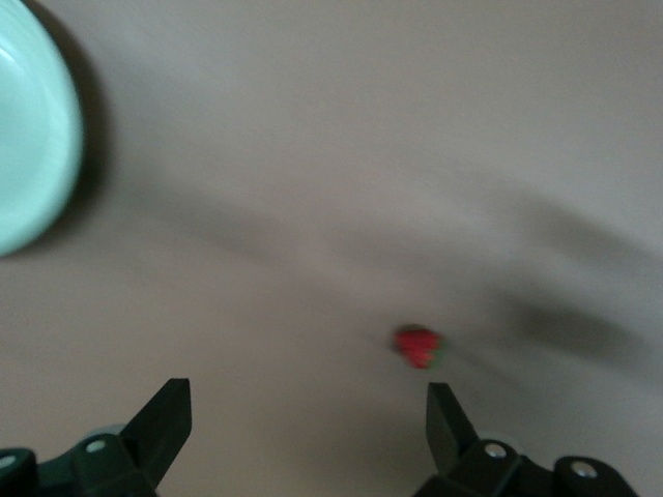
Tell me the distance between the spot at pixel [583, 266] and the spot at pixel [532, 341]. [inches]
2.8
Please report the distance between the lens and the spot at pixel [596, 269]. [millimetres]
317
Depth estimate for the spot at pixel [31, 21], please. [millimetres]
248
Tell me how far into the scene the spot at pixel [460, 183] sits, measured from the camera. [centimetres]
30.0
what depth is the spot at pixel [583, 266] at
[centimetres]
31.6
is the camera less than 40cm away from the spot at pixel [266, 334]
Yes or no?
yes
